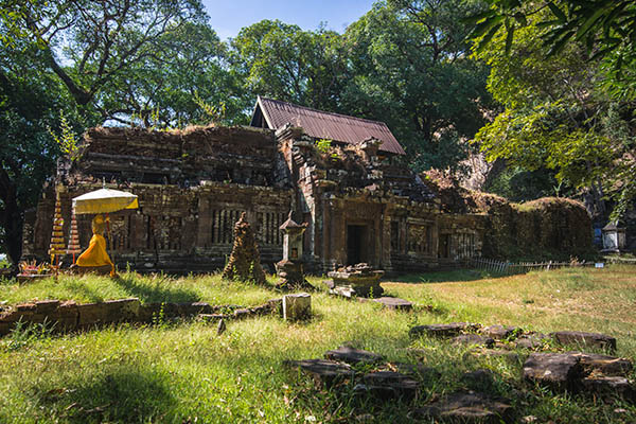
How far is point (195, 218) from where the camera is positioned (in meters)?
14.4

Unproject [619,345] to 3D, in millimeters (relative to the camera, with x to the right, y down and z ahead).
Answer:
(4384, 1934, 5273)

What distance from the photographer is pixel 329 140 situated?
19359 millimetres

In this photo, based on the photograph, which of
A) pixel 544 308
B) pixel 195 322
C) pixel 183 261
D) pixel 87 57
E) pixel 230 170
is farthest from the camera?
pixel 87 57

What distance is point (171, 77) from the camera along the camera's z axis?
2681 cm

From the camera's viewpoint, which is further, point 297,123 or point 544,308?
point 297,123

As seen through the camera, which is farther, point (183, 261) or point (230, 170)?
point (230, 170)

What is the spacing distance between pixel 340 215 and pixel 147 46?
912 inches

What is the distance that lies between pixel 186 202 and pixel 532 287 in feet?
41.8

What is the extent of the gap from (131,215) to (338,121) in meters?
15.2

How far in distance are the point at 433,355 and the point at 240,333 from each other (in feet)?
9.81

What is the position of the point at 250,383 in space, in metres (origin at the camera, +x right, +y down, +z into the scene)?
(-0.71, 1.81, 3.84)

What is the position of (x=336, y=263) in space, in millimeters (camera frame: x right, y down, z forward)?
(737, 2043, 14414)

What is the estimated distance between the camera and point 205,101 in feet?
90.4

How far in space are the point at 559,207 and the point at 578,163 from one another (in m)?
11.9

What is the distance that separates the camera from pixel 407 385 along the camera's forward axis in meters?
3.48

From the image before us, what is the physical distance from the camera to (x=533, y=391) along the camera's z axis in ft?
11.9

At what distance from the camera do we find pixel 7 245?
19672 millimetres

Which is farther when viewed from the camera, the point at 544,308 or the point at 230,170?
the point at 230,170

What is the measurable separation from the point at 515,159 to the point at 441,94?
738 inches

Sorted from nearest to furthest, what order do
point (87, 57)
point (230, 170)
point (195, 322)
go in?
point (195, 322) < point (230, 170) < point (87, 57)

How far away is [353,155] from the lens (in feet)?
62.4

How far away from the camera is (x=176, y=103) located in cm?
2686
